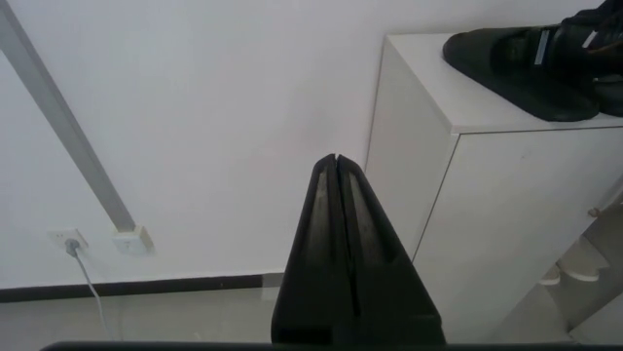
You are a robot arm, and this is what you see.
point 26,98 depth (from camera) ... 0.51 m
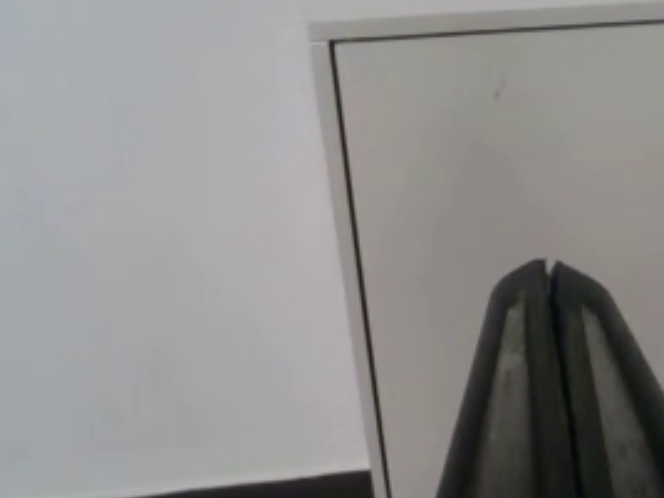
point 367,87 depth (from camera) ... 0.39 m
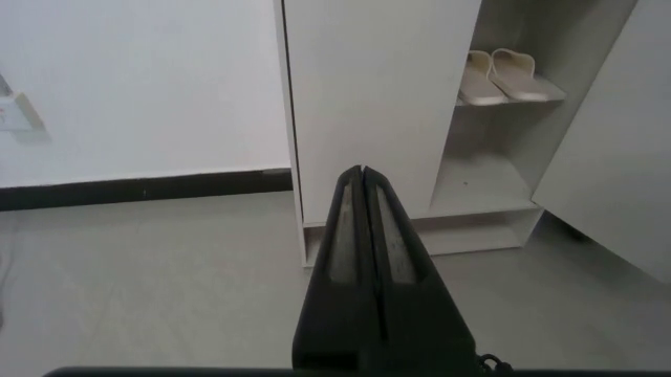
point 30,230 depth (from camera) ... 0.77 m
